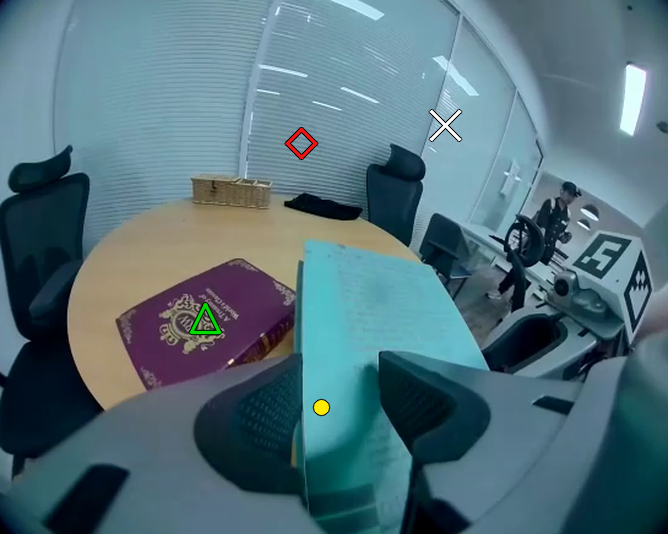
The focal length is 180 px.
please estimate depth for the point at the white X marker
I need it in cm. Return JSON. {"result_cm": 98.3}
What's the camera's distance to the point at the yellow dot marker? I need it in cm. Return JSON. {"result_cm": 8.1}
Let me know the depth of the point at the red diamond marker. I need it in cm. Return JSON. {"result_cm": 80.3}
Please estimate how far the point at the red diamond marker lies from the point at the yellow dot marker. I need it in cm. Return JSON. {"result_cm": 100.6}
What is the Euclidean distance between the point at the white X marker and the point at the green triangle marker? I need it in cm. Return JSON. {"result_cm": 161.6}
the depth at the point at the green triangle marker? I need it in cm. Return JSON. {"result_cm": 19.5}
